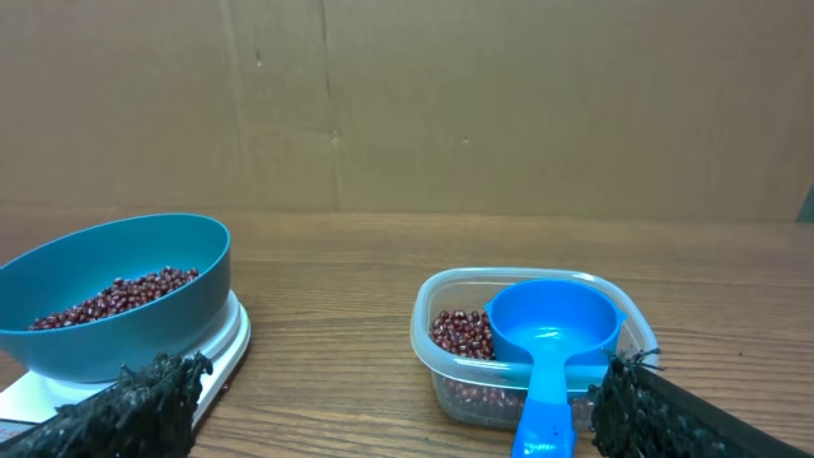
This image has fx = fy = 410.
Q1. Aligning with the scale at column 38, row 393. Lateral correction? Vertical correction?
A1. The end effector points straight at the scale at column 38, row 393 after shifting 26.8 cm left and 16.5 cm down.

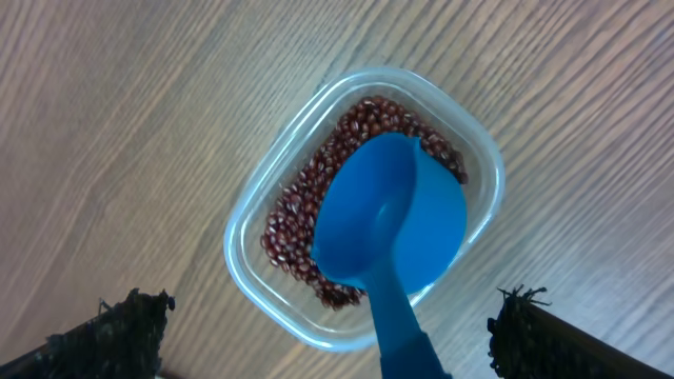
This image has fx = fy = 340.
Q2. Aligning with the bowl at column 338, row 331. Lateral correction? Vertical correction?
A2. The end effector points straight at the bowl at column 338, row 331 after shifting 0.2 cm right and 9.2 cm down.

